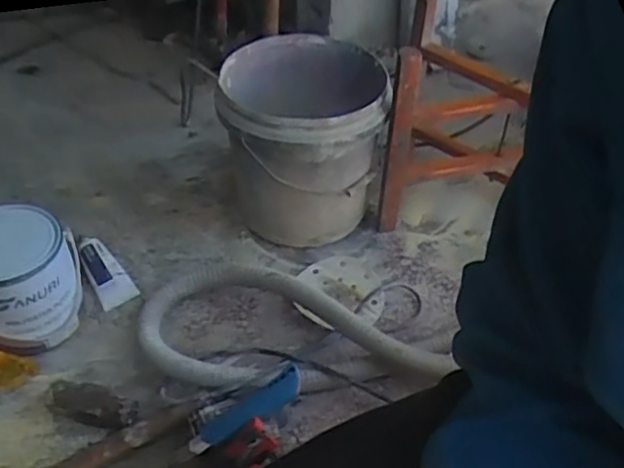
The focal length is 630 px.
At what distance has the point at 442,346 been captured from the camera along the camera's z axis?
87.4 centimetres

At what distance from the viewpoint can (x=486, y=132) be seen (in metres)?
1.22

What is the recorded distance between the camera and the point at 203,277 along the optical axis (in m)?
0.95

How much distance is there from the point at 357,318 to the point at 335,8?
723 mm

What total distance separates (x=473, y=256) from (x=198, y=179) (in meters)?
0.51

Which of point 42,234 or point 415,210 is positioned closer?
point 42,234

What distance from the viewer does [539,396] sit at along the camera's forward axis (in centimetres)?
35.1

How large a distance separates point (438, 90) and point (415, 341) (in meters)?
0.70

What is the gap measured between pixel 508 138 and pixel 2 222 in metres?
0.78

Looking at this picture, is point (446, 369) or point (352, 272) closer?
point (446, 369)

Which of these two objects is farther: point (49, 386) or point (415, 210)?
point (415, 210)

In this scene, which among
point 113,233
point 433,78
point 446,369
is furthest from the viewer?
point 433,78

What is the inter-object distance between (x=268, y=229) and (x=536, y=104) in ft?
2.42

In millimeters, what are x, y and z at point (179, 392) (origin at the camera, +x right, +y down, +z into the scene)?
(-175, 209, 834)

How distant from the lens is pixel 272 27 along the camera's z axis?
1.27 m

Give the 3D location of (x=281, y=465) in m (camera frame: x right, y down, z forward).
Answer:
(-0.028, 0.216, 0.587)

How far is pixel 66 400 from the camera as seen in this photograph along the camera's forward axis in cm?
81.3

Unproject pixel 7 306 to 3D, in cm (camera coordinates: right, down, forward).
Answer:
(-39.5, 9.4, 81.9)

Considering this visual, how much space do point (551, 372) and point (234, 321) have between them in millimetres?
641

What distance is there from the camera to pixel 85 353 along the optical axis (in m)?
0.90

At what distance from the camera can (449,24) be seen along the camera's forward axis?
1.44 m

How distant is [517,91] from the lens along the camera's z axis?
0.98 m

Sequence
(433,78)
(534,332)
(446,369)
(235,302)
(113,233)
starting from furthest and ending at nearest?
(433,78) → (113,233) → (235,302) → (446,369) → (534,332)
